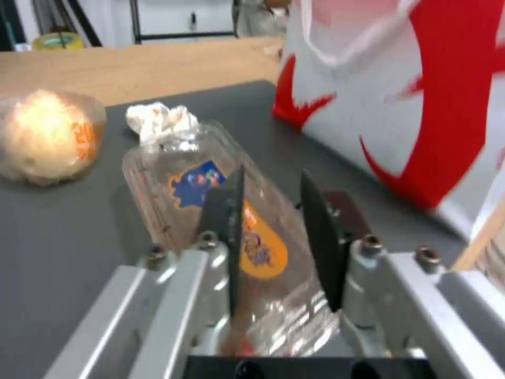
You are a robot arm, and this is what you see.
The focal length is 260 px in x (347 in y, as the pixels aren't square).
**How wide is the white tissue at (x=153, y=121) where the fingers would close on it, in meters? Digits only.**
0.041

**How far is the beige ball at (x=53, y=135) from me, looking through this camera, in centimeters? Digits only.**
24.1

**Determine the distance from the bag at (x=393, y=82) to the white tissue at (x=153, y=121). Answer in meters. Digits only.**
0.261

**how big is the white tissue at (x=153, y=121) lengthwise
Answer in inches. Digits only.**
2.8

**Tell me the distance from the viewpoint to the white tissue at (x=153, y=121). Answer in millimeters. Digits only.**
301

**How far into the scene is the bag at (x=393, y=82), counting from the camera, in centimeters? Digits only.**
24.6

